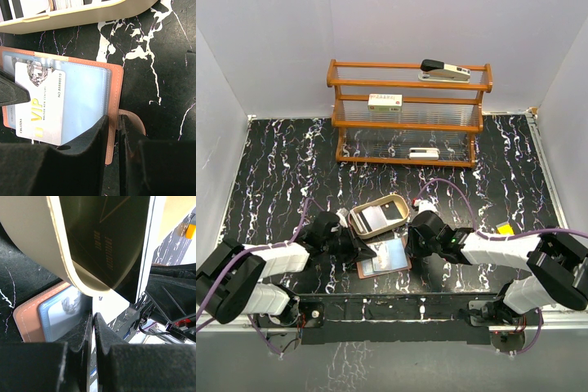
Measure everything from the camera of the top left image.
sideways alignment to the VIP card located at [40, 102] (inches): 3.1 left
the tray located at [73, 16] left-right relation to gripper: left
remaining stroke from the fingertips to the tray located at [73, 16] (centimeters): 3.2
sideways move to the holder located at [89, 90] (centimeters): 2.2 left
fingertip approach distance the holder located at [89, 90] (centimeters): 1.8
